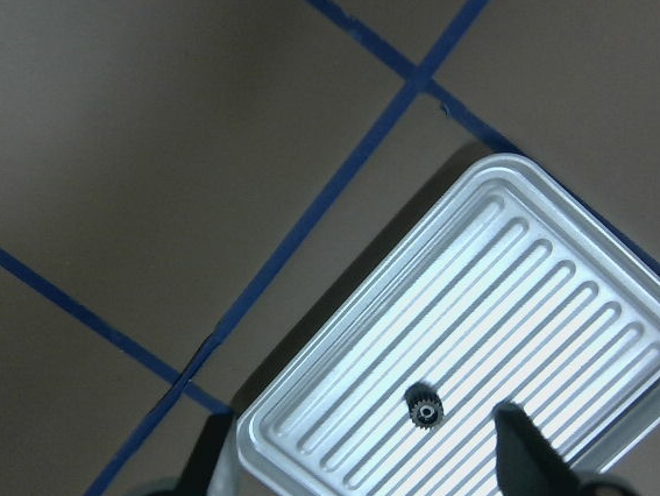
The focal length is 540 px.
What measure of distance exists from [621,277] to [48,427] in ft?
1.243

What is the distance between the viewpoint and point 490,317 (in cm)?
33.1

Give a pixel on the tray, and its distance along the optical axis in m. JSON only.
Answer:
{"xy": [555, 298], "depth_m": 0.327}

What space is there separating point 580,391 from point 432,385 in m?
0.093

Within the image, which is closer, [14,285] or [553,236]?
[553,236]

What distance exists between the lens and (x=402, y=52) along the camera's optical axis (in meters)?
0.299

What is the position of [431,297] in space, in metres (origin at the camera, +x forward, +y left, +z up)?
(0.330, -0.062, -0.030)

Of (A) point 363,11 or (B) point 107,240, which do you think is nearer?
(A) point 363,11

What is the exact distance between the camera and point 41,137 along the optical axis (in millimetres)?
317

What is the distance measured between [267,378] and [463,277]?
140 mm

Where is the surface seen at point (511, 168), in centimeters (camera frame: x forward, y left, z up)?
(30.5, -10.3, 4.5)

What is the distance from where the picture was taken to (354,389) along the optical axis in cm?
34.5

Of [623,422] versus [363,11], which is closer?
[363,11]

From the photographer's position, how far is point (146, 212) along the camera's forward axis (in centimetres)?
32.6

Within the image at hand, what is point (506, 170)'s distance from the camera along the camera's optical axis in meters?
0.306

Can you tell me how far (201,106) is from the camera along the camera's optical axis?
310mm

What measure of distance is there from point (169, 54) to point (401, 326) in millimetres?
211

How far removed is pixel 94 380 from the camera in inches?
13.87
